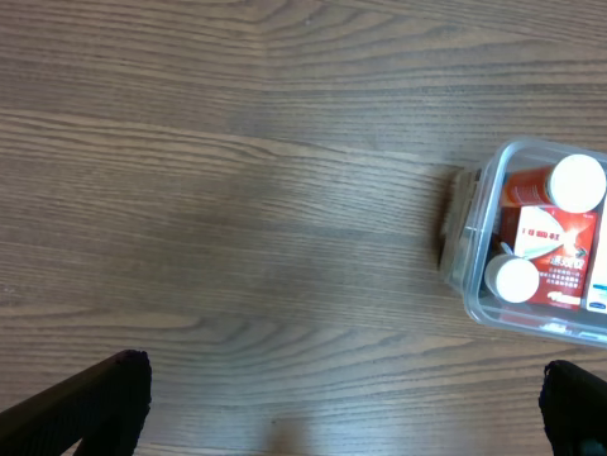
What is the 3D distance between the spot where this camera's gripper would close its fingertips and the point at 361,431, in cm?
32.9

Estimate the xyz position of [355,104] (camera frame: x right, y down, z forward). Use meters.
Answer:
(0.047, -0.108, 0.359)

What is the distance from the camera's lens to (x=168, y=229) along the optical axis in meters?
0.367

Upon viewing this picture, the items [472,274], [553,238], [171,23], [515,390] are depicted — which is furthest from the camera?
[515,390]

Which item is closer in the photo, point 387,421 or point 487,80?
point 487,80

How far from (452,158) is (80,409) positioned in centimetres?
34.8

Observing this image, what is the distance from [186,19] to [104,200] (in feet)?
0.550

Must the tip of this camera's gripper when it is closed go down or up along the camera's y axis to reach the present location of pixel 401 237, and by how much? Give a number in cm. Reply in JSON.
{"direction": "up", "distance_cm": 2.5}

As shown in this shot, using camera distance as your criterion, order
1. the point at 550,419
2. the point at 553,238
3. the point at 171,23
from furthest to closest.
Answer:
the point at 171,23 > the point at 553,238 > the point at 550,419

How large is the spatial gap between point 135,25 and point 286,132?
15.1 centimetres

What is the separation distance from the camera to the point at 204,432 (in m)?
0.381

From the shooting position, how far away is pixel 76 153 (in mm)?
363

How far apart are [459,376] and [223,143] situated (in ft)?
1.000

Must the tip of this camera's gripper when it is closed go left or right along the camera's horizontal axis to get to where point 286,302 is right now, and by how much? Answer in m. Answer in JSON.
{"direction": "left", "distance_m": 0.023}

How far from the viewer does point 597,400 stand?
0.229 feet

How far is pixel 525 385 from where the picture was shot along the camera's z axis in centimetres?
37.7

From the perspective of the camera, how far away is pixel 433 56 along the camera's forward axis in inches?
13.99

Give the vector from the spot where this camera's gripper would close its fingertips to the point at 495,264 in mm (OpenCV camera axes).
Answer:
(121, -10, 171)

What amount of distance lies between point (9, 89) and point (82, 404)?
377 mm

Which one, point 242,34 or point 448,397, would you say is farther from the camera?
point 448,397

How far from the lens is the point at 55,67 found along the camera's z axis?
35.9 centimetres

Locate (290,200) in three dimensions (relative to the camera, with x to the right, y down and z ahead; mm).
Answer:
(-11, -24, 365)

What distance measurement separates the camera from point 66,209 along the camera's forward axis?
0.367 metres

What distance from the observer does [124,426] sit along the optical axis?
0.293ft

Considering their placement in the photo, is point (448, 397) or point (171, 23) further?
point (448, 397)

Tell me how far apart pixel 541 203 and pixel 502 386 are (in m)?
0.217

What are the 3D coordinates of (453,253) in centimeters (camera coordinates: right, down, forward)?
(13.0, 2.2, 34.5)
